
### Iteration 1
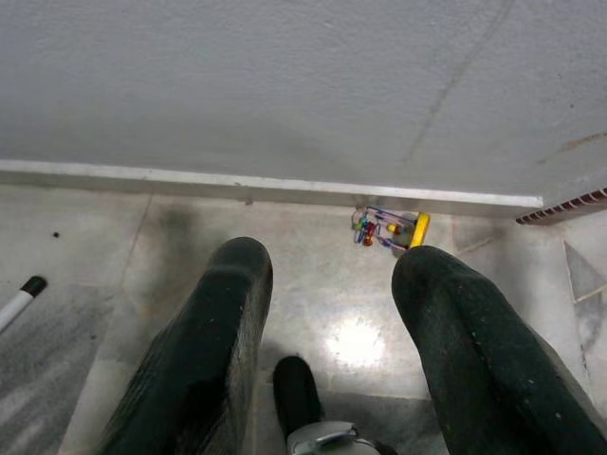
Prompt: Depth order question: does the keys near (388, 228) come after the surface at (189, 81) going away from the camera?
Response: Yes.

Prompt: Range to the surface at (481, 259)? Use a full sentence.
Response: The depth at the surface at (481, 259) is 27.7 inches.


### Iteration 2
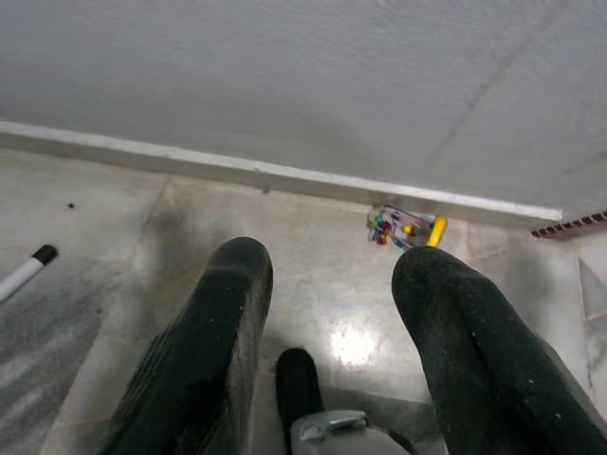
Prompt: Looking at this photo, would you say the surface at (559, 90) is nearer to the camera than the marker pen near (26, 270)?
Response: Yes.

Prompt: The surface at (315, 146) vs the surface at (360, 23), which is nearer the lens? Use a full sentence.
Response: Depth-wise, of the surface at (315, 146) and the surface at (360, 23), the nearer is the surface at (360, 23).

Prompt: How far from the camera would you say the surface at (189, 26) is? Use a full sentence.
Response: The surface at (189, 26) has a depth from the camera of 12.9 inches.


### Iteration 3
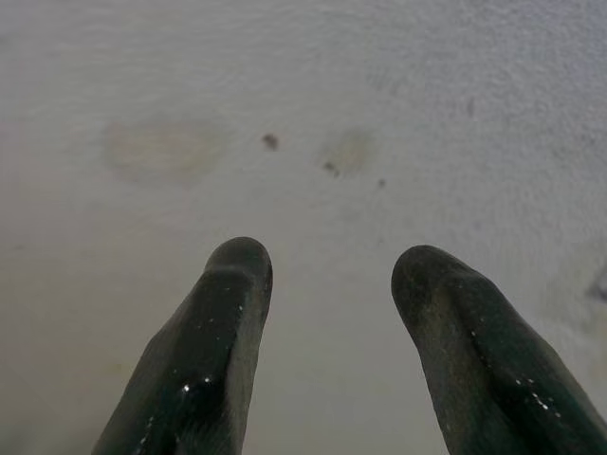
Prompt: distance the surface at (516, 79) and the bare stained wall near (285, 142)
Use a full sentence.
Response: A straight line from the surface at (516, 79) to the bare stained wall near (285, 142) would be 4.9 inches long.

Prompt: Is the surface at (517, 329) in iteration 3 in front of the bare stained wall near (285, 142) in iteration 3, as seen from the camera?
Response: Yes.

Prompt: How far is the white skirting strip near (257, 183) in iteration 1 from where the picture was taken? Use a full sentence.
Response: The z-distance from the camera to the white skirting strip near (257, 183) in iteration 1 is 24.7 inches.


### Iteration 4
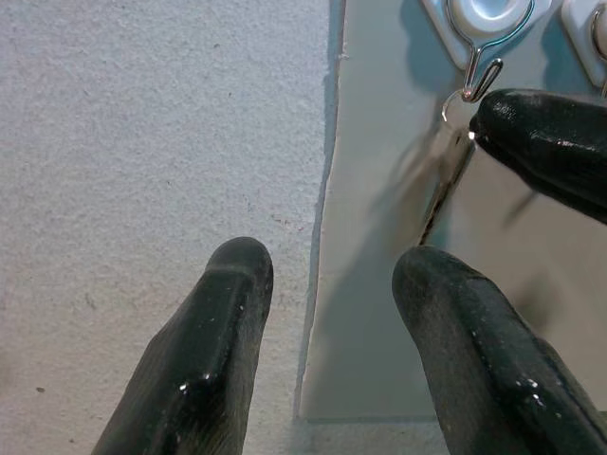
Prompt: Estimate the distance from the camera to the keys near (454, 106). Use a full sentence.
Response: Measured from the camera, the keys near (454, 106) are 5.8 inches away.

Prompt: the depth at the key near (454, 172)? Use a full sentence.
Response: The range from the camera to the key near (454, 172) is 6.2 inches.

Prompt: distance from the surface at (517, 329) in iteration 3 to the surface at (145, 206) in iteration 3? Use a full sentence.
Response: The distance separating the surface at (517, 329) in iteration 3 and the surface at (145, 206) in iteration 3 is roughly 9.5 inches.

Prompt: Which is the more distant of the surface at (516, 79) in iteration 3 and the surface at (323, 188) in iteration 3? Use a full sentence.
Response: Comparing the surface at (323, 188) in iteration 3 and the surface at (516, 79) in iteration 3, the more distant object is the surface at (323, 188) in iteration 3.

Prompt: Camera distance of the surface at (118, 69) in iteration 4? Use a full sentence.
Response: Measured from the camera, the surface at (118, 69) in iteration 4 is 5.4 inches away.

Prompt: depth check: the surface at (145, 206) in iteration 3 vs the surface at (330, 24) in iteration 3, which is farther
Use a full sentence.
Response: Between the surface at (145, 206) in iteration 3 and the surface at (330, 24) in iteration 3, the greater distance from the camera belongs to the surface at (145, 206) in iteration 3.

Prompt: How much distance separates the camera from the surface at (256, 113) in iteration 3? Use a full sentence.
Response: The surface at (256, 113) in iteration 3 lies at roughly 8.7 inches from the camera.

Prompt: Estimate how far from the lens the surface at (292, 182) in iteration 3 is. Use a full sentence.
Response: The estimated depth of the surface at (292, 182) in iteration 3 from the camera is 9.2 inches.

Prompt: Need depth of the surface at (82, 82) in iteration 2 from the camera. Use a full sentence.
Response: The distance between the lens and the surface at (82, 82) in iteration 2 is 17.6 inches.

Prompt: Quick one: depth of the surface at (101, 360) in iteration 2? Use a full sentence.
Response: The distance between the camera and the surface at (101, 360) in iteration 2 comes out to 24.9 inches.

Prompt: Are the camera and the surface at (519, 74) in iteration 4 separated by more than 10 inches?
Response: No.

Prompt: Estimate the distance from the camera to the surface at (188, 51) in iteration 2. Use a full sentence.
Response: Looking through the camera, the surface at (188, 51) in iteration 2 is about 14.2 inches away.

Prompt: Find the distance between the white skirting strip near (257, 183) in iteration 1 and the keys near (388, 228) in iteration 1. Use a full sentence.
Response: The segment joining the white skirting strip near (257, 183) in iteration 1 and the keys near (388, 228) in iteration 1 has a length of 9.8 inches.

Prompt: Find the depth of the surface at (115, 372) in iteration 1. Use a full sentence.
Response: The distance from the camera to the surface at (115, 372) in iteration 1 is 25.3 inches.

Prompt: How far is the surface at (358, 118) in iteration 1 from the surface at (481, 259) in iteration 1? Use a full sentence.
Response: The vector from the surface at (358, 118) in iteration 1 to the surface at (481, 259) in iteration 1 has a length of 17.0 inches.

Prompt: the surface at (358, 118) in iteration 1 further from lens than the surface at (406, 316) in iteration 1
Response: Yes.

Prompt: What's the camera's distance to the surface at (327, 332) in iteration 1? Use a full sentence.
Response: The depth of the surface at (327, 332) in iteration 1 is 26.3 inches.

